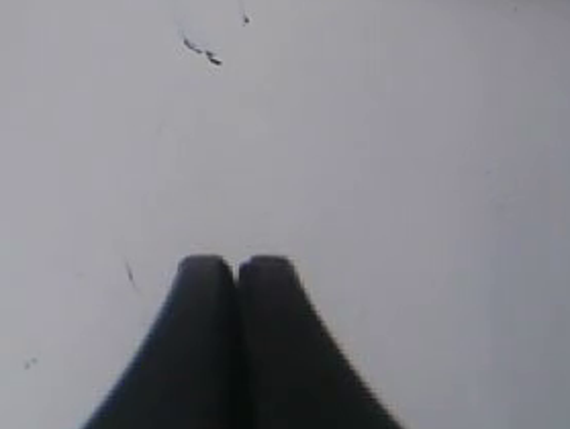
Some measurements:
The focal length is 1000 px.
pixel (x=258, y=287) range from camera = 4.3 inches
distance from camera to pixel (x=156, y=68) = 11.9 inches
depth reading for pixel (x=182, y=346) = 3.8 inches
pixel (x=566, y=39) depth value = 11.9 inches
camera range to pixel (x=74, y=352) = 11.1 inches
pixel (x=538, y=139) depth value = 11.6 inches
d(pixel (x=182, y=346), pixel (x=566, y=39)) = 9.2 inches
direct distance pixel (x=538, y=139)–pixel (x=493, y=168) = 0.6 inches
